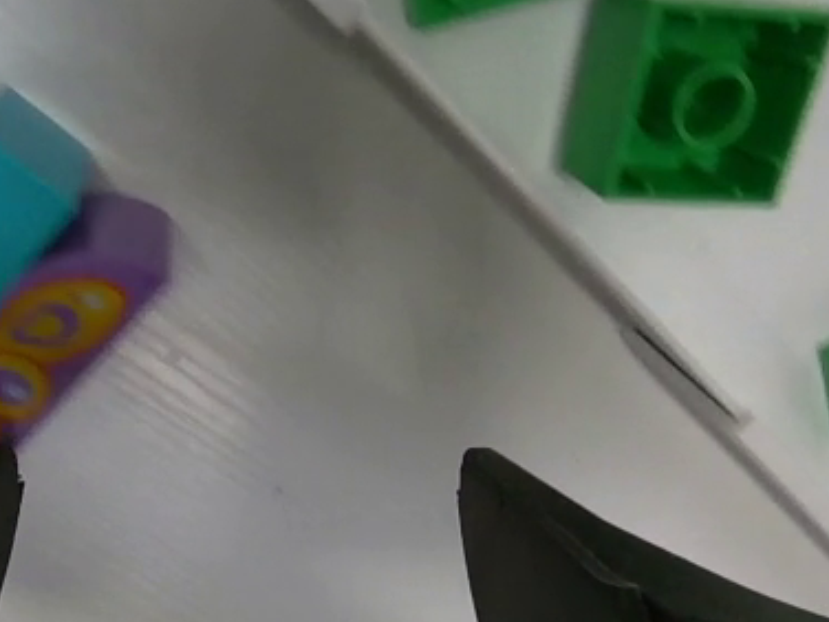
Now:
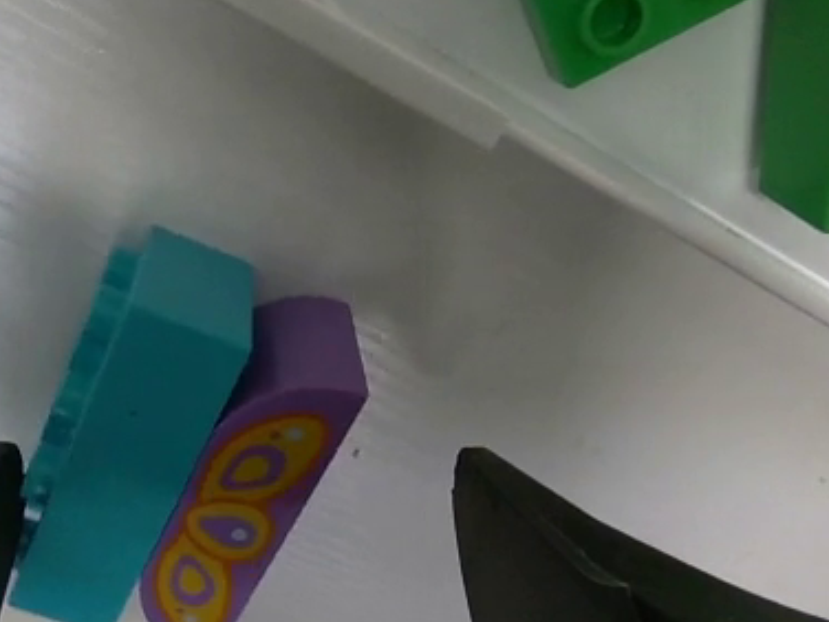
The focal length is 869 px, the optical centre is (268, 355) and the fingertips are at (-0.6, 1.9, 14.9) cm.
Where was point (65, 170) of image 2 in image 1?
out of view
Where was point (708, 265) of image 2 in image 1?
[497, 213]
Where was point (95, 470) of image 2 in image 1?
out of view
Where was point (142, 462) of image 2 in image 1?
out of view
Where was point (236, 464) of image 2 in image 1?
[31, 318]
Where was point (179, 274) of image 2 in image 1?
[22, 129]
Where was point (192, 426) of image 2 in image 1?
[1, 267]
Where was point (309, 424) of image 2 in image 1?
[109, 295]
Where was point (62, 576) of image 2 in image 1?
out of view
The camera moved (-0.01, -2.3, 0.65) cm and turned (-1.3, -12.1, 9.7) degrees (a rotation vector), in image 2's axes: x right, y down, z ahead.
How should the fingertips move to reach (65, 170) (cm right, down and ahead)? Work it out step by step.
Match in image 1: out of view, so can't triangulate
Estimated depth ≈ 14.2 cm
Right of the camera = (x - centre x) * depth / focal length = (65 - 268) * 14.2 / 869 = -3.3 cm
Down from the camera = (y - centre y) * depth / focal length = (170 - 355) * 14.2 / 869 = -3.0 cm
Offset = (right, down, depth) - fingertips = (-3.3, -3.0, 14.2) - (-0.6, 1.9, 14.9) = (-2.7, -4.9, -0.7) cm
Would the fingertips close on that exact spot? no
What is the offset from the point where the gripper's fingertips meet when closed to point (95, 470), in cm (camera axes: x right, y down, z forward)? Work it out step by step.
Match in image 1: out of view, so can't triangulate
Estimated depth ≈ 13.4 cm
Right of the camera = (x - centre x) * depth / focal length = (95 - 268) * 13.4 / 869 = -2.7 cm
Down from the camera = (y - centre y) * depth / focal length = (470 - 355) * 13.4 / 869 = 1.8 cm
Offset = (right, down, depth) - fingertips = (-2.7, 1.8, 13.4) - (-0.6, 1.9, 14.9) = (-2.1, -0.1, -1.5) cm
Would the fingertips close on that exact spot? maybe
